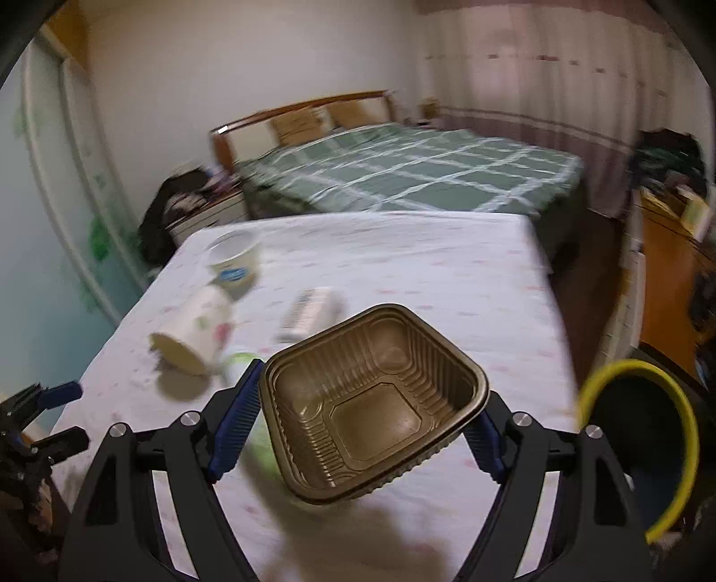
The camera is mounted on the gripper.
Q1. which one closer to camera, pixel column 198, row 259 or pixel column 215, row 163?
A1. pixel column 198, row 259

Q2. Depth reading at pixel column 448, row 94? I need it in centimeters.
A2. 245

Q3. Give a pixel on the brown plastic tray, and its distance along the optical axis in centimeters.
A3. column 376, row 403, 10 centimetres

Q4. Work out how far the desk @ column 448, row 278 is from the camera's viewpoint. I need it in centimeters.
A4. 30

